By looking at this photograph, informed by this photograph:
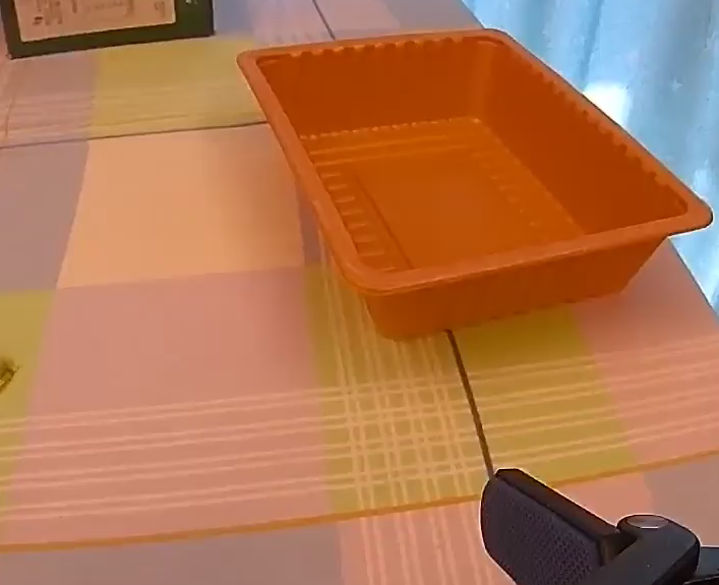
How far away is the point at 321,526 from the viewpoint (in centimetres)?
31.2

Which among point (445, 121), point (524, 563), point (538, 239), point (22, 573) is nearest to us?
point (524, 563)

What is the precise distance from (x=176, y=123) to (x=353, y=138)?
0.14 metres

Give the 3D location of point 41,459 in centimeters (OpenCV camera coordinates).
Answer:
(-14.5, 7.8, 32.5)

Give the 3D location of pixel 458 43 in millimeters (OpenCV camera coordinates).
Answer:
(79, -188, 558)

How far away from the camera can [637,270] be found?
41.8 centimetres

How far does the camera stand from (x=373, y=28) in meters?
0.72

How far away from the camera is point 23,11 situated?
628mm

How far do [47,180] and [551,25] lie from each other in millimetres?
726

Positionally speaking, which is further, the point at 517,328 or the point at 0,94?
the point at 0,94

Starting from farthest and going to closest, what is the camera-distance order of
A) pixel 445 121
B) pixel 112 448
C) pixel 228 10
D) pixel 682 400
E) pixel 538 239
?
1. pixel 228 10
2. pixel 445 121
3. pixel 538 239
4. pixel 682 400
5. pixel 112 448

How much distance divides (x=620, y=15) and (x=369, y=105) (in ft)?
1.95

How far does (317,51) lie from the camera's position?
527 mm

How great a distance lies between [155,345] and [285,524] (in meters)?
0.13

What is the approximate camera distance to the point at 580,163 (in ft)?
1.58

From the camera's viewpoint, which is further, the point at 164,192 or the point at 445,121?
the point at 445,121

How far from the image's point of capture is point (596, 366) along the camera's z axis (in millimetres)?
391

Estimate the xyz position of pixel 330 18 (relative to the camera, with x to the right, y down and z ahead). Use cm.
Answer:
(-2.4, -27.4, 73.6)

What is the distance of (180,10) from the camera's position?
0.67 metres

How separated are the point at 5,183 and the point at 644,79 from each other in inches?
34.45

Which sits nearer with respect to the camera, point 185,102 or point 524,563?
point 524,563

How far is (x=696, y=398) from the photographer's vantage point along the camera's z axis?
0.38 m

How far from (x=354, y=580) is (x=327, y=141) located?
0.34 meters
